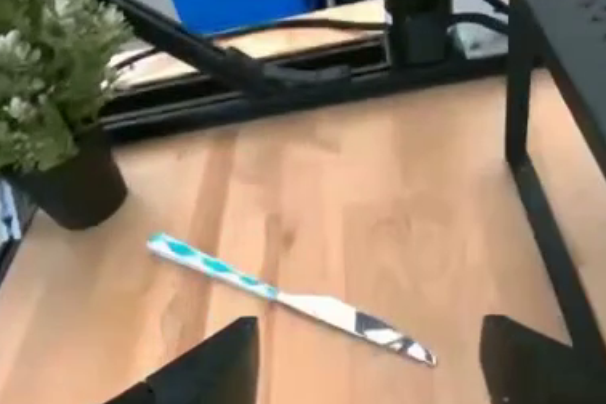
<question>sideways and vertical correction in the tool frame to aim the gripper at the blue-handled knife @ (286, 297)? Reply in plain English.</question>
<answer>It's 3.1 centimeters left and 9.1 centimeters down in the gripper's frame.</answer>
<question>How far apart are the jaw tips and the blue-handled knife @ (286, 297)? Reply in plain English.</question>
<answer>Around 22.7 centimeters to the blue-handled knife @ (286, 297).</answer>
